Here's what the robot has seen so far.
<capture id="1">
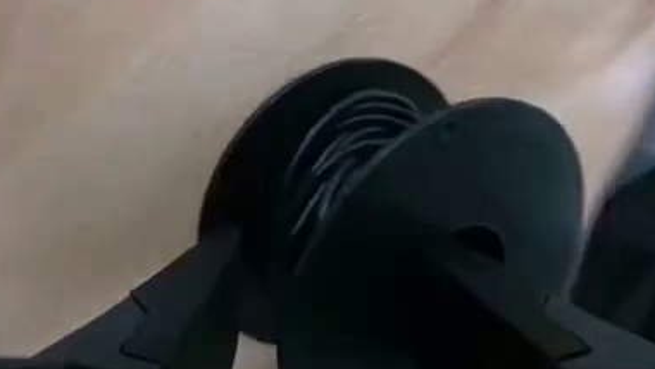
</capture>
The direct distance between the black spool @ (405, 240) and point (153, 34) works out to 53mm.
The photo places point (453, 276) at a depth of 82mm.
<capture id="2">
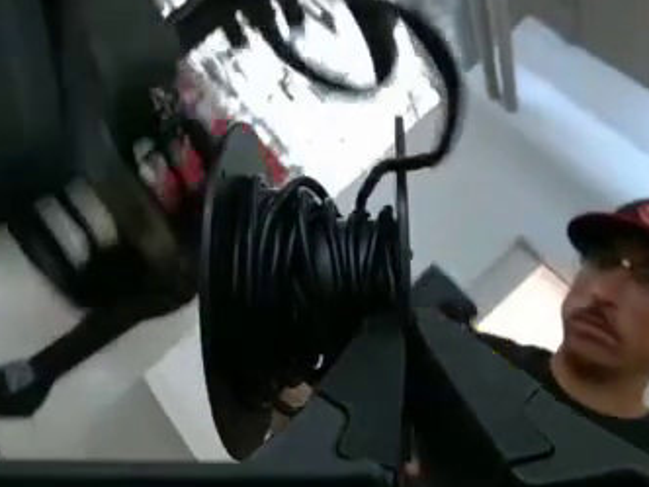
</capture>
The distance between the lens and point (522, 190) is 3629mm.
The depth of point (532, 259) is 3596mm.
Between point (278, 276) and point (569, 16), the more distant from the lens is point (569, 16).
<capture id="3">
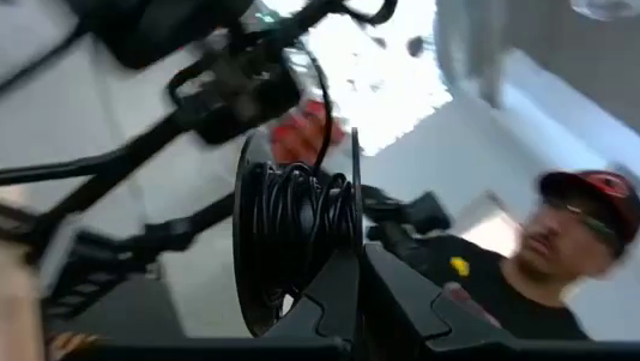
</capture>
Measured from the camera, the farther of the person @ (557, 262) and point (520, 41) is point (520, 41).
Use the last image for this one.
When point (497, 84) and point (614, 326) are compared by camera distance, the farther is point (497, 84).
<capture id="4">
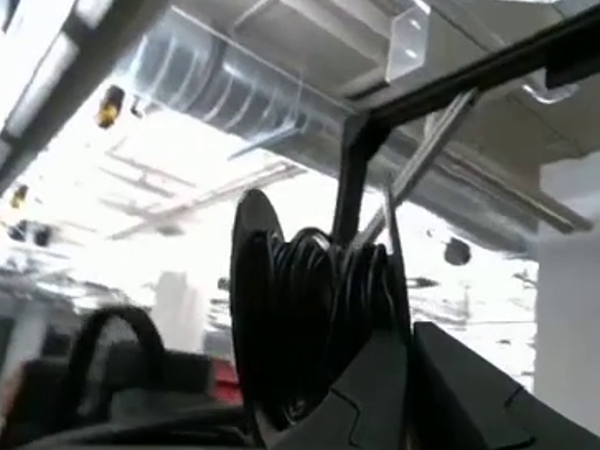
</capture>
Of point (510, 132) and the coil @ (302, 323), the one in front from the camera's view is the coil @ (302, 323).
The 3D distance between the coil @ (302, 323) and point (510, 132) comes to 3815mm.
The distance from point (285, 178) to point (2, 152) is 1750mm.
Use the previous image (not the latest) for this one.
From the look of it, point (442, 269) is 717mm from the camera.
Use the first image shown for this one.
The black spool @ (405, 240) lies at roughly 96mm from the camera.
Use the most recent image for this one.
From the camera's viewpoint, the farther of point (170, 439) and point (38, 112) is point (38, 112).
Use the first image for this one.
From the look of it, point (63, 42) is 78mm from the camera.
